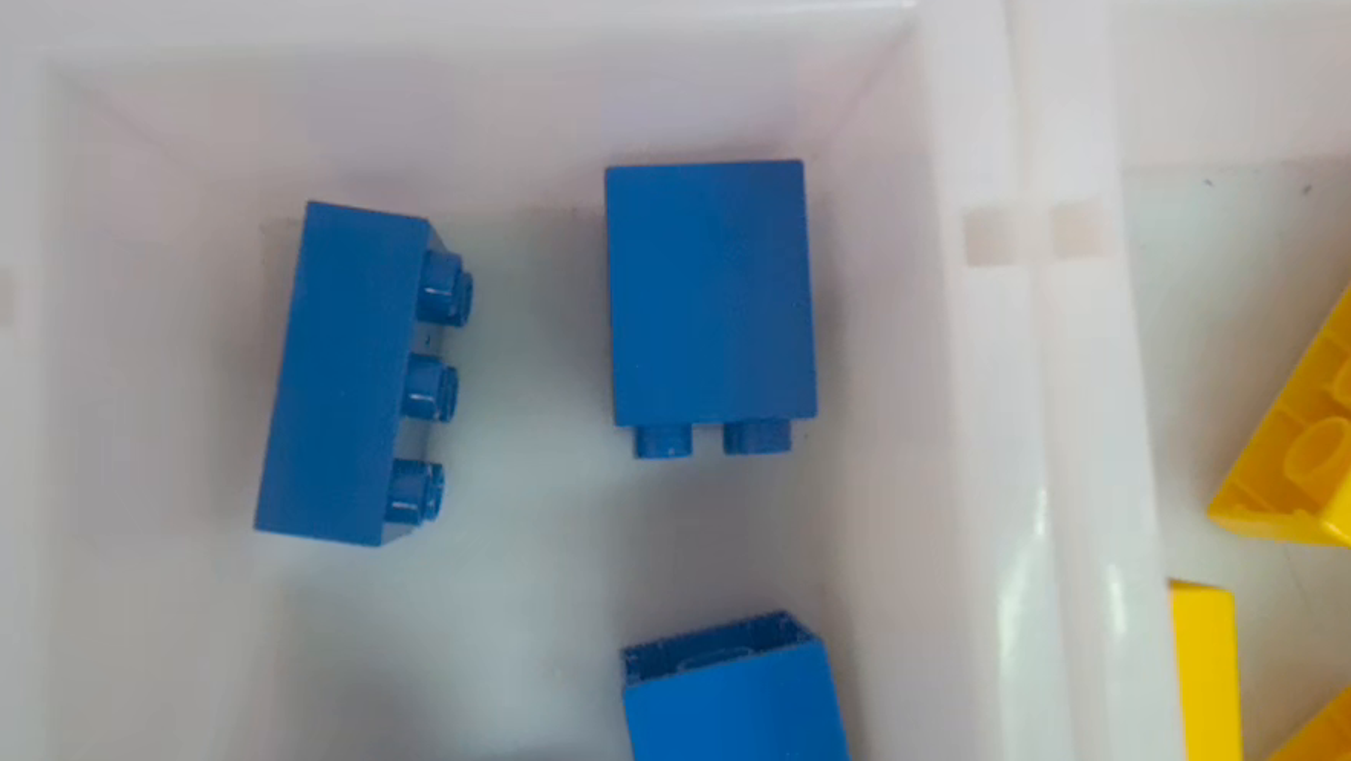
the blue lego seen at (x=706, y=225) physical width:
31 millimetres.
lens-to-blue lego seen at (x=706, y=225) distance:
161 millimetres.
